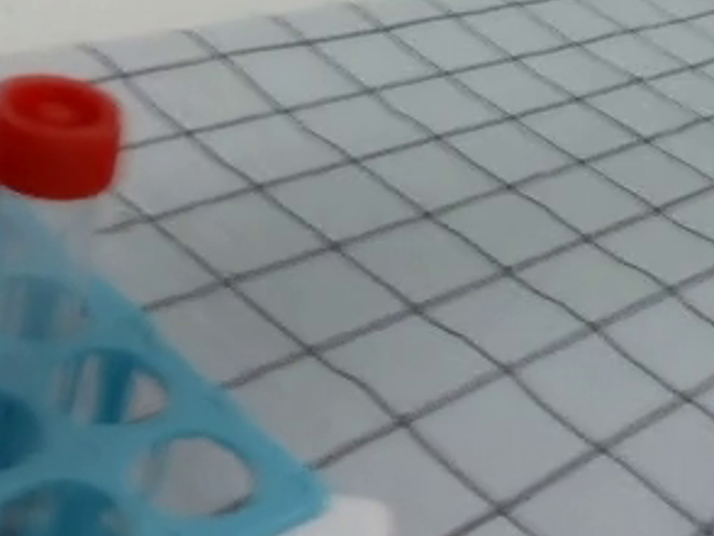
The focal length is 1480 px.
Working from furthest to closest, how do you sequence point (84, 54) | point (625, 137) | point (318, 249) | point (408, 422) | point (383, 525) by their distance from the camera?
point (625, 137)
point (84, 54)
point (318, 249)
point (408, 422)
point (383, 525)

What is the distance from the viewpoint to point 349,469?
417mm

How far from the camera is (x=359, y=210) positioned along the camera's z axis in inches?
21.51

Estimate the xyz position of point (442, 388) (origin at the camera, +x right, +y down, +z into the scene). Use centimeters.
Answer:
(2.6, 3.7, 46.2)

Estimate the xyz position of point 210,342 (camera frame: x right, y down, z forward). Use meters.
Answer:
(-0.043, 0.022, 0.453)

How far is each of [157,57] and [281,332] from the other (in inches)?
7.35

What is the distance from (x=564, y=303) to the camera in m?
0.528

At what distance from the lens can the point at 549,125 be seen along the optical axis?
66.1 centimetres

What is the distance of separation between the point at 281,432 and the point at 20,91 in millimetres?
144

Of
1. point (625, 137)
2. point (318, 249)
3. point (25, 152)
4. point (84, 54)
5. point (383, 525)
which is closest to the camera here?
point (25, 152)

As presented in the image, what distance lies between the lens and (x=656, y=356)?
0.514m

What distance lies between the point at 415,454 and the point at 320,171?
16.3 cm

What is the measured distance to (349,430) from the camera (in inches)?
17.03

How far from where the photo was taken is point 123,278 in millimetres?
472

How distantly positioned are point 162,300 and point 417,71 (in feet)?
0.808

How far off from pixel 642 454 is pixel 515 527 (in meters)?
0.066

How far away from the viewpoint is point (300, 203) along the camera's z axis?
54.0 centimetres

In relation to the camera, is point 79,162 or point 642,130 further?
point 642,130

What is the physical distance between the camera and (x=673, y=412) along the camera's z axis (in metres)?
0.484

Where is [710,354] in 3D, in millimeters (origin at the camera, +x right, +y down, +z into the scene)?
(126, 31, 524)

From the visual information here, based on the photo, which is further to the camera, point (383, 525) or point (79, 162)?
point (383, 525)

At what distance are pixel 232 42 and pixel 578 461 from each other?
0.900ft

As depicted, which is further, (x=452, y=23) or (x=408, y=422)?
(x=452, y=23)
